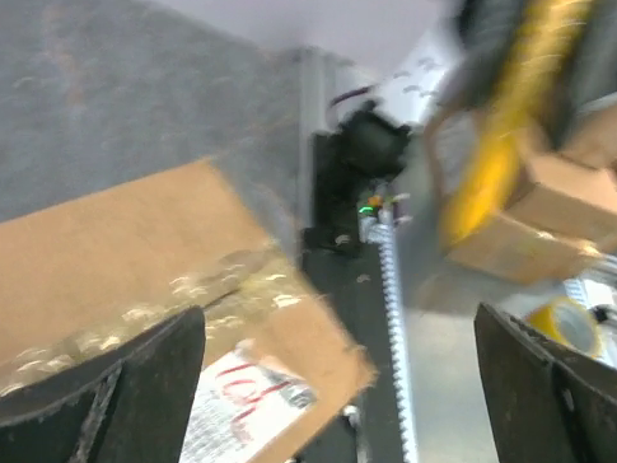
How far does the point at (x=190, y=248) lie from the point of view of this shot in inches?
12.1 inches
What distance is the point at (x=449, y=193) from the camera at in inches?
28.0 inches
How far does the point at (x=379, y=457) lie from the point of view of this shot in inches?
18.8 inches
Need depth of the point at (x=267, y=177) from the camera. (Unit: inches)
25.1 inches
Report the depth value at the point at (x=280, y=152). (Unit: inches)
26.5 inches
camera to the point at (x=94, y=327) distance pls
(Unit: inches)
10.1 inches
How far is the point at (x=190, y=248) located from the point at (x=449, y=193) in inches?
19.4 inches
